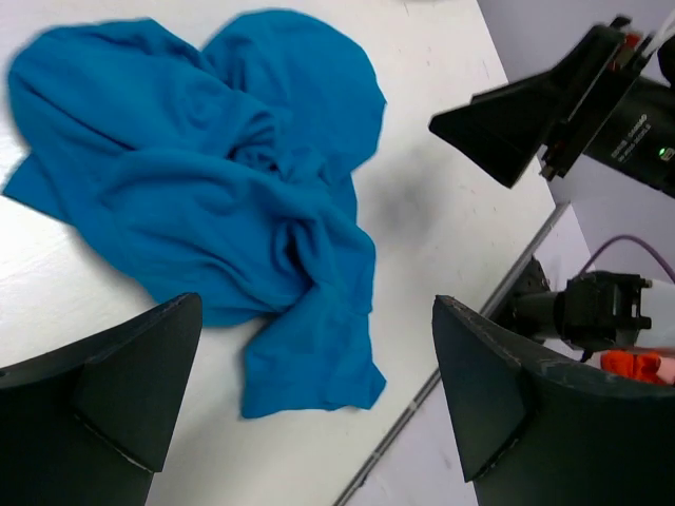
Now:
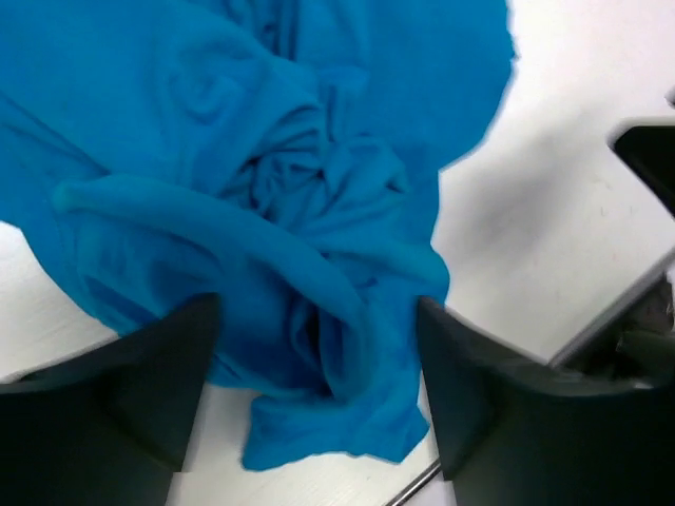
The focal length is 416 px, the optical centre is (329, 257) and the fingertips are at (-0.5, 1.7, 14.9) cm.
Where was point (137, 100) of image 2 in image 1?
[159, 112]
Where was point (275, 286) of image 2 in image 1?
[262, 217]
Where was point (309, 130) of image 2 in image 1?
[268, 126]
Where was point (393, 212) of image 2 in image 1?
[326, 189]
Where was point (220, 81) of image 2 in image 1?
[207, 105]
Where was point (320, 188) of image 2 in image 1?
[276, 174]
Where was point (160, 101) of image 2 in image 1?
[173, 113]
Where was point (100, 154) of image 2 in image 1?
[136, 139]
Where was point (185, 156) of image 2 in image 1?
[191, 144]
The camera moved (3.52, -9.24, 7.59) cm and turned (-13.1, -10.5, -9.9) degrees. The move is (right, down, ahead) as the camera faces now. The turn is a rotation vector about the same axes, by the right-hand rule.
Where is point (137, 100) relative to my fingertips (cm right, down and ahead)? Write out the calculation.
Match in image 1: (159, 112)
Lens distortion: small
Without the rotation = (159, 112) rotated by (13.1, 10.5, 9.9) degrees = (265, -18)
Disparity in x = 265 − 137 = 128 px
Pixels from centre = 265 − 329 = -64 px
Depth = (focal length × move right − pixels from centre × move ahead) / disparity = (416 × 3.52 − (-64) × 7.59) / 128 = (1464.32 − (-485.76)) / 128 = 1950.08 / 128 = 15.2 cm
Right of the camera = (x − centre x) × depth / focal length = (137 − 329) × 15.2 / 416 = -7.0 cm
Down from the camera = (y − centre y) × depth / focal length = (100 − 257) × 15.2 / 416 = -5.7 cm
From the fingertips = (right, down, depth) − fingertips = (-7.0, -5.7, 15.2) − (-0.5, 1.7, 14.9) = (-6.5, -7.4, 0.3) cm
Would the fingertips close on that exact spot? no
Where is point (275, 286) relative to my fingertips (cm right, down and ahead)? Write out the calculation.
Match in image 1: (262, 217)
Lens distortion: small
Without the rotation = (262, 217) rotated by (13.1, 10.5, 9.9) degrees = (354, 113)
Disparity in y = 113 − 286 = -173 px
Pixels from centre = 113 − 257 = -144 px
Depth = (focal length × move down − pixels from centre × move ahead) / disparity = (416 × (-9.24) − (-144) × 7.59) / (-173) = (-3843.84 − (-1092.96)) / (-173) = -2750.88 / (-173) = 15.9 cm
Right of the camera = (x − centre x) × depth / focal length = (275 − 329) × 15.9 / 416 = -2.1 cm
Down from the camera = (y − centre y) × depth / focal length = (286 − 257) × 15.9 / 416 = 1.1 cm
From the fingertips = (right, down, depth) − fingertips = (-2.1, 1.1, 15.9) − (-0.5, 1.7, 14.9) = (-1.6, -0.6, 1.0) cm
Would the fingertips close on that exact spot? maybe
